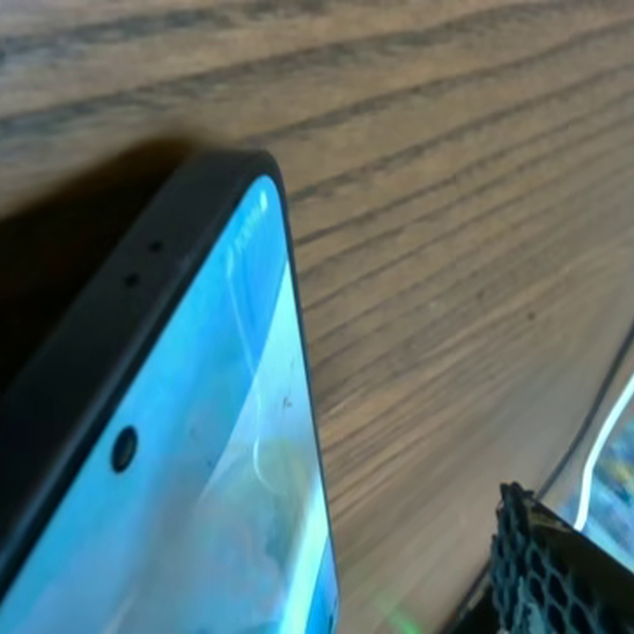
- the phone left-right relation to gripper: left
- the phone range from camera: 2.1 inches
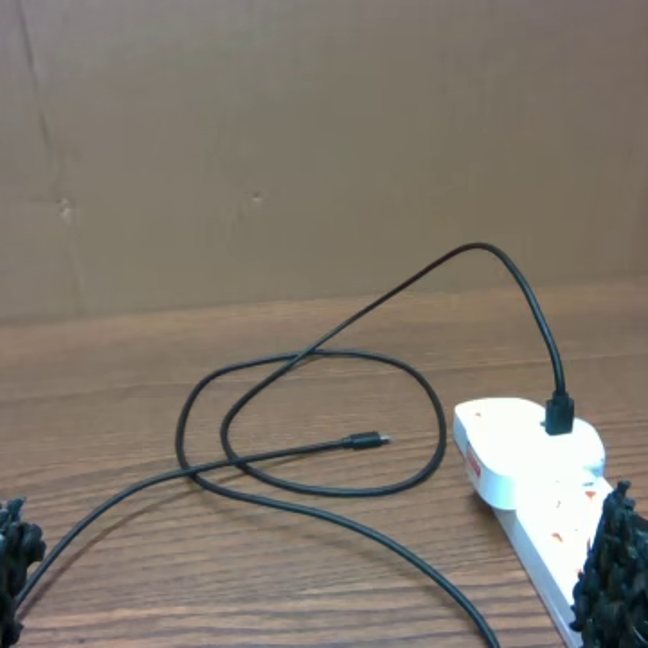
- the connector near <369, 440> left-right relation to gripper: right
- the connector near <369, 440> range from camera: 15.8 inches
